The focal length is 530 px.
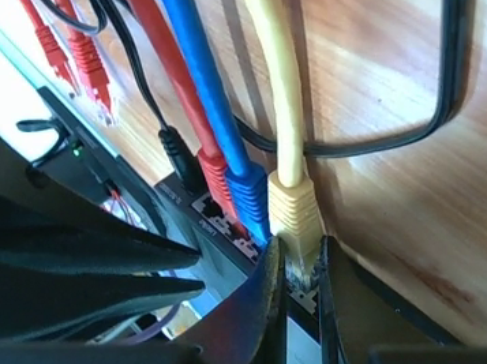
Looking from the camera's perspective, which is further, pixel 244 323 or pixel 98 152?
pixel 98 152

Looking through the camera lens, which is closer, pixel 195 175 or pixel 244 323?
pixel 244 323

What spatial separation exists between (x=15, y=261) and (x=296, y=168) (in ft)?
0.33

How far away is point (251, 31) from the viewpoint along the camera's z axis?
11.4 cm

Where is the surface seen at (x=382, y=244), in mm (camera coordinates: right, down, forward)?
(34, 15, 127)

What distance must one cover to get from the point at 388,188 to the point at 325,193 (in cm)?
3.0

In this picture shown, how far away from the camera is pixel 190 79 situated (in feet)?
0.46

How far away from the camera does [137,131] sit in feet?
0.99

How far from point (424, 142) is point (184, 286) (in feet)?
0.44

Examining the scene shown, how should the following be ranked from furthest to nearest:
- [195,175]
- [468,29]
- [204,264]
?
[204,264] > [195,175] > [468,29]

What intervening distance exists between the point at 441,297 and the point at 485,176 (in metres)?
0.05

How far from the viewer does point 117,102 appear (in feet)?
0.96

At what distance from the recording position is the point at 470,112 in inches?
2.87

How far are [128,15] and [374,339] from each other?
13.3cm

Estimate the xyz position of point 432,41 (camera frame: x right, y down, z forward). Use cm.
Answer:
(2.6, -1.9, 7.0)

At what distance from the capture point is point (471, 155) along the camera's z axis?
0.08 meters

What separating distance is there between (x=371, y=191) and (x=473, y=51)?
0.171 feet

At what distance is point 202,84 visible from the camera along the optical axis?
0.396 feet

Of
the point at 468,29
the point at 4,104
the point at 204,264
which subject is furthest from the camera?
the point at 4,104

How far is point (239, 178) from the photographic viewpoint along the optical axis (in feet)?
0.47

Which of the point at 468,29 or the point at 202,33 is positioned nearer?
the point at 468,29

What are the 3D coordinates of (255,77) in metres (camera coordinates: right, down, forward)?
(0.003, -0.025, 0.127)

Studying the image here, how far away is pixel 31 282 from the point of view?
0.14 meters
